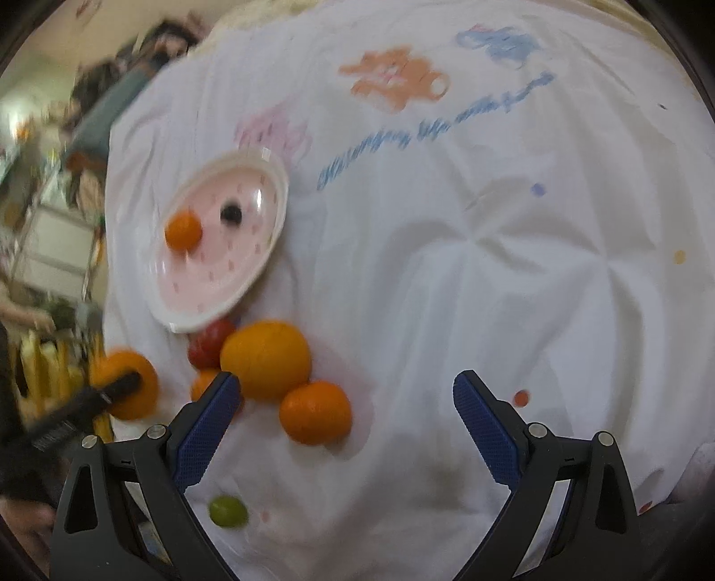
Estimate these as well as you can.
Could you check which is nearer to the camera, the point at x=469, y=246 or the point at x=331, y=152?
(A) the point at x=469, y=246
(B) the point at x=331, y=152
(A)
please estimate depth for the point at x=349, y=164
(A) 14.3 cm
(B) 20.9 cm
(B)
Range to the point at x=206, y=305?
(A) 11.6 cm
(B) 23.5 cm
(B)
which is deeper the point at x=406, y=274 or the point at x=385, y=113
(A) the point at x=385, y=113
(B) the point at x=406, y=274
(A)
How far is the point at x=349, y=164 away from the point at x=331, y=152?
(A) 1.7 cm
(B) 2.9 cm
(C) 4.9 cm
(B)
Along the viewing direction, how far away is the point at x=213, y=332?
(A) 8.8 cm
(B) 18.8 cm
(B)
